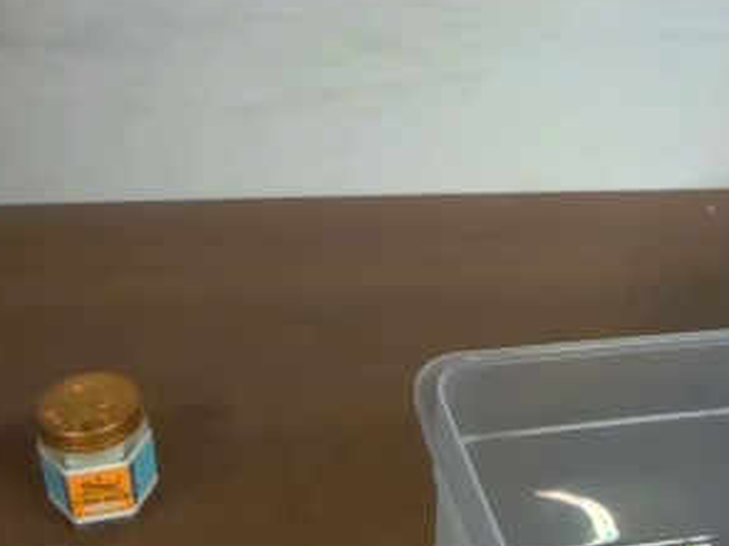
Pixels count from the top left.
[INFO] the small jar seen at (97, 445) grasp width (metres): 0.041
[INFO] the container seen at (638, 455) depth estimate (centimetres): 29.6
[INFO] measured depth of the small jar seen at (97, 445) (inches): 12.0
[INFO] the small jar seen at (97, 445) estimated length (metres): 0.058
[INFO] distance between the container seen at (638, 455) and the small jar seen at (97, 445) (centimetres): 20.3
